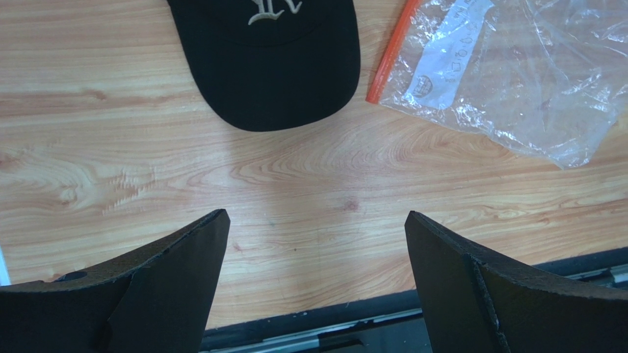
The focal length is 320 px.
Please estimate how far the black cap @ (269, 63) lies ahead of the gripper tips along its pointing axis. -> About 18.2 centimetres along the axis.
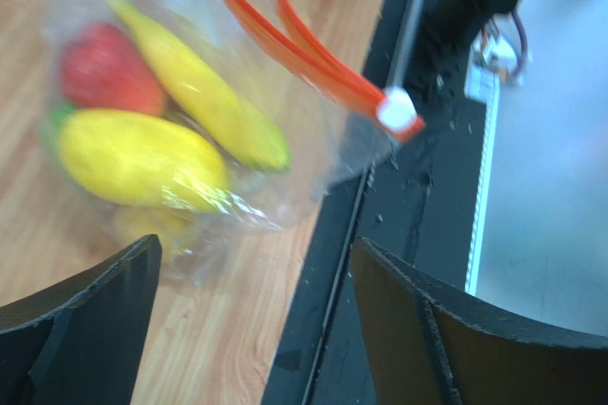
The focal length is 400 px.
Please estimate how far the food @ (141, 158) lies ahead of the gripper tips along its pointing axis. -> About 9.9 centimetres along the axis.
